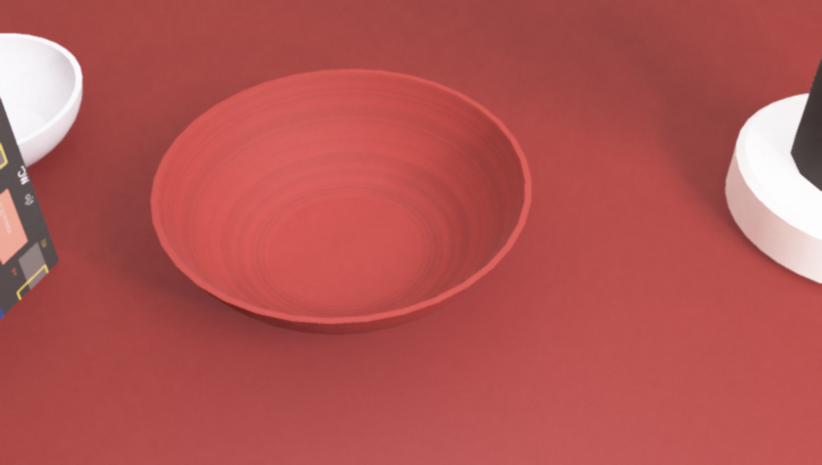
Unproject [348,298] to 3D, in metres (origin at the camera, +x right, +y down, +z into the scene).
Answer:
(-0.031, 0.033, 0.501)

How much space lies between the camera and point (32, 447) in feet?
1.46

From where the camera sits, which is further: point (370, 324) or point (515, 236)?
point (515, 236)

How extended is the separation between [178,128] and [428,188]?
164 mm

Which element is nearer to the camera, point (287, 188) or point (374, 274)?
point (374, 274)

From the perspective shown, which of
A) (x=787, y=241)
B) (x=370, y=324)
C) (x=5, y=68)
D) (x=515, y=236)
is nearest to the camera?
(x=370, y=324)

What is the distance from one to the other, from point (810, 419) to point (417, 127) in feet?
0.81

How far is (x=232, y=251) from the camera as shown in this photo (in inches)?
20.26

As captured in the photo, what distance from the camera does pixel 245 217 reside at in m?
0.53

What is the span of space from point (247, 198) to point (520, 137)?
16.7 centimetres

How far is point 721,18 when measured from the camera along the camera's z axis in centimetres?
68.8

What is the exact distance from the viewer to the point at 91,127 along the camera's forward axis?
0.61 metres

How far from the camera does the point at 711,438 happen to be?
0.45 metres

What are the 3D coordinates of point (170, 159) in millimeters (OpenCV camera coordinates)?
(-120, -37, 505)

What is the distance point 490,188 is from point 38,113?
0.931 feet

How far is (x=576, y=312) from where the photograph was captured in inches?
19.68

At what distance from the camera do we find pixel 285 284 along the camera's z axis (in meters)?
0.51
